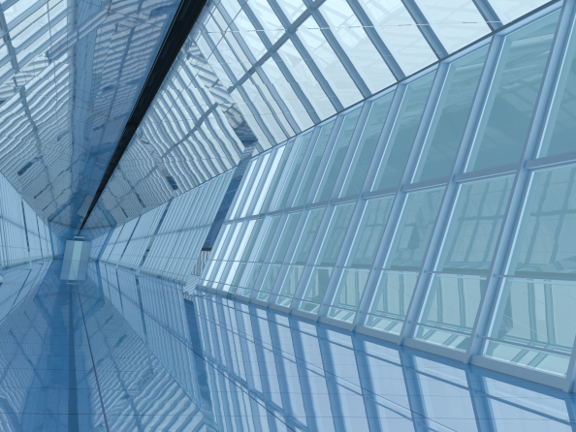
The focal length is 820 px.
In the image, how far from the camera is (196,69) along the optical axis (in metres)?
12.5

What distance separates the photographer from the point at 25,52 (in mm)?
13687

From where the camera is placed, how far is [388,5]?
9654 mm

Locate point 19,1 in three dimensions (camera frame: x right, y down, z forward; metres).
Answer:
(-3.48, -2.76, 10.67)

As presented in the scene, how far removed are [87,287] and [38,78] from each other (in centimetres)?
952

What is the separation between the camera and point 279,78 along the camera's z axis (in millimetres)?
14074

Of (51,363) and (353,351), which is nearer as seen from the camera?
(51,363)

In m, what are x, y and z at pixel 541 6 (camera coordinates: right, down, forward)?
(3.39, -2.74, 10.49)

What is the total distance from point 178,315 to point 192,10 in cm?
642

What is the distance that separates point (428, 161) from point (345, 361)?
2601cm

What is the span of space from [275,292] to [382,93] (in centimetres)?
518

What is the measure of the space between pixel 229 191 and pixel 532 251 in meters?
17.2

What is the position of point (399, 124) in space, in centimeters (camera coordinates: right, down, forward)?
(471, -383, 3501)

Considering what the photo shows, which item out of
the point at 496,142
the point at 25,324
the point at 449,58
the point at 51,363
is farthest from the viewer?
the point at 496,142

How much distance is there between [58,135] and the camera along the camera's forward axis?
22929mm

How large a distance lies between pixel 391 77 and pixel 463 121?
2174 cm

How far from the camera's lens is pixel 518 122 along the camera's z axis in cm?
3796

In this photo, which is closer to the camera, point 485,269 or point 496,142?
point 485,269

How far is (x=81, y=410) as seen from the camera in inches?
211

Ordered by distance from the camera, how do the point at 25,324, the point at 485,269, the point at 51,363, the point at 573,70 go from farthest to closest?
the point at 573,70, the point at 485,269, the point at 25,324, the point at 51,363

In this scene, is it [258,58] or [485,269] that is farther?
[485,269]

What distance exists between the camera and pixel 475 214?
34480 millimetres

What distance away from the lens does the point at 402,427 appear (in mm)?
5358
